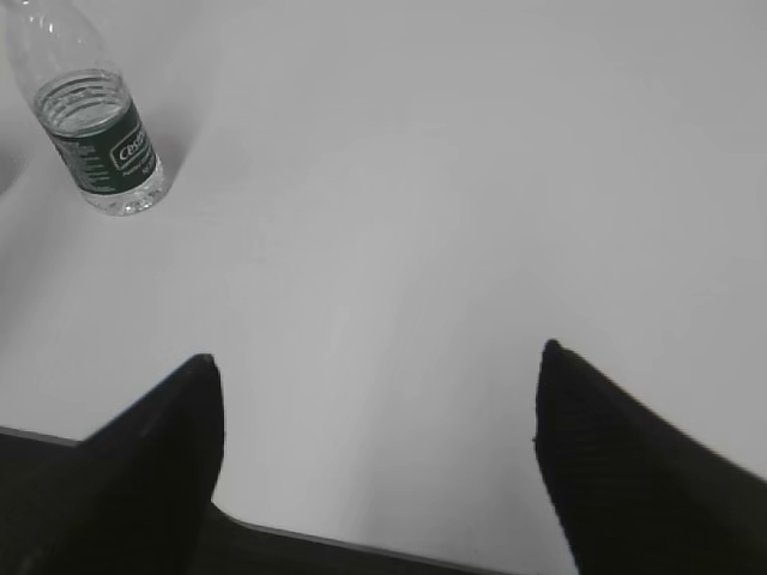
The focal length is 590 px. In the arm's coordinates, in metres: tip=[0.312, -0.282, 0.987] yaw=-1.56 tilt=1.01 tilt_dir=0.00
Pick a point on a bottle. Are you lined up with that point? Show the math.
Bottle: at (70, 83)
Spot straight below the gripper: (368, 549)
Error right in the picture: about -0.175 m
Error up in the picture: about 0.241 m
Picture right, in the arm's axes = (cos(yaw), sin(yaw)) = (cos(-1.56), sin(-1.56)) = (0.011, -1.000)
Picture up, in the arm's axes = (-sin(yaw), cos(yaw)) = (1.000, 0.011)
Move = error right * picture right + error up * picture up = -0.175 * (0.011, -1.000) + 0.241 * (1.000, 0.011) = (0.239, 0.178) m
Goal = tip + move = (0.312, -0.282) + (0.239, 0.178) = (0.551, -0.104) m
Length of the move = sqrt(0.239^2 + 0.178^2) = 0.298 m
Lined up (within 0.02 m)? 0.298 >= 0.02, so no
